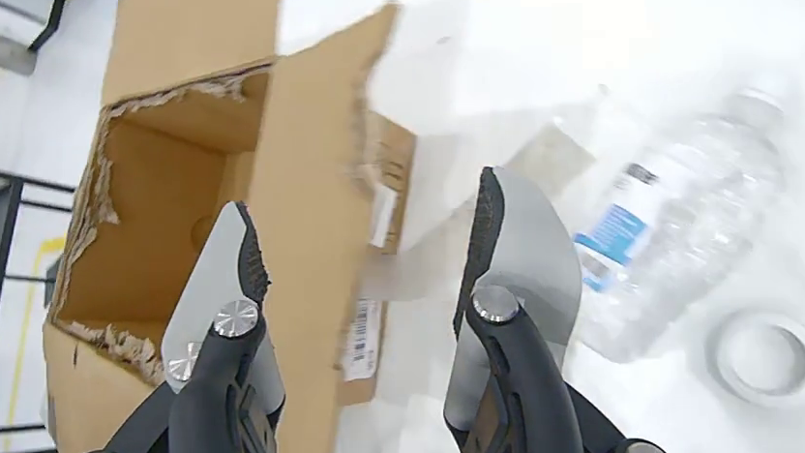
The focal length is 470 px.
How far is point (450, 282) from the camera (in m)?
0.374
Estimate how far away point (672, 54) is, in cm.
31.0
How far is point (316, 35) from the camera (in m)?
0.563
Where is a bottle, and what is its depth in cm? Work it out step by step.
Location: (679, 217)
Edge pixels: (629, 161), (733, 265)
Apparent span = √((733 - 629)² + (265 - 161)²) = 147 px
True span ≈ 7.8 cm
Depth = focal length · true span / apparent span = 470 · 7.8 / 147 = 24.9 cm
